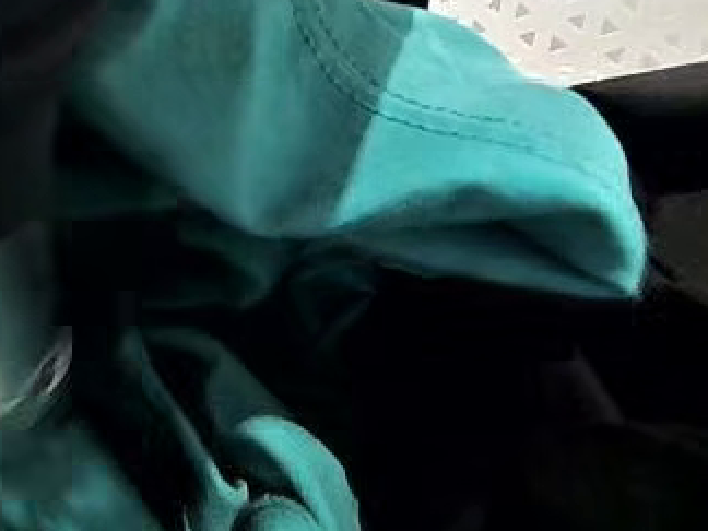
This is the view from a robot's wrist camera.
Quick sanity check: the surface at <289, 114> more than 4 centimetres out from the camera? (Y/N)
Y
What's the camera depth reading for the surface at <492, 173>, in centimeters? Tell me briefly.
I'd estimate 8.9 centimetres.
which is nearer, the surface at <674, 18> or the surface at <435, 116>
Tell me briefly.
The closer one is the surface at <435, 116>.
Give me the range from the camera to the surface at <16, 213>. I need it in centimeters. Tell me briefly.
The surface at <16, 213> sits about 7.1 centimetres away.
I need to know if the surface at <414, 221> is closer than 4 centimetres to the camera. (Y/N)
N
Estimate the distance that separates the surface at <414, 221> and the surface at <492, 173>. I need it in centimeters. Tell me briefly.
It comes to 1.2 centimetres.
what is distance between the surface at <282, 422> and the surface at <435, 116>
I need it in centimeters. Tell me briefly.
5.0 centimetres
